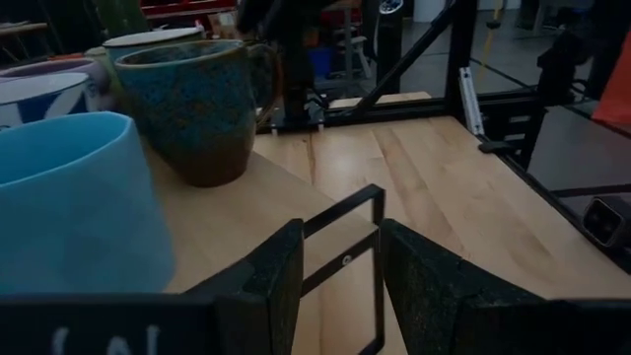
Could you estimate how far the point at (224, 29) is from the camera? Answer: The depth is 289.3 cm.
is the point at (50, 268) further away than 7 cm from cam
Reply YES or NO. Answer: YES.
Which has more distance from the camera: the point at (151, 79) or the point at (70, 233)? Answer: The point at (151, 79) is further away.
